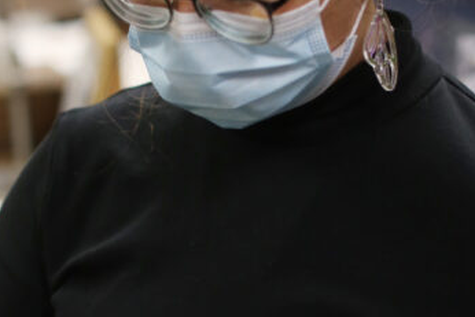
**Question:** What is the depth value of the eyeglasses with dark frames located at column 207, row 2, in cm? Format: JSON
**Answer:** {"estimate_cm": 140.0}

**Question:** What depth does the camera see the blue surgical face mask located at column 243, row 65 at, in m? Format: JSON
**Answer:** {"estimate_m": 1.417}

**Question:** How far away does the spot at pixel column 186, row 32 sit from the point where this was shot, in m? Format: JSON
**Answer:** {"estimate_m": 1.416}

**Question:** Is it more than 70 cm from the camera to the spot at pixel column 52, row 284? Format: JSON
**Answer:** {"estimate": true}

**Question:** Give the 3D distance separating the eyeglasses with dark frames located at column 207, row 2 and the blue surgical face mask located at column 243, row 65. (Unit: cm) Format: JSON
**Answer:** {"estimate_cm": 5.0}

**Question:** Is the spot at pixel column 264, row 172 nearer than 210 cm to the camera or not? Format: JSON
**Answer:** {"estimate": true}

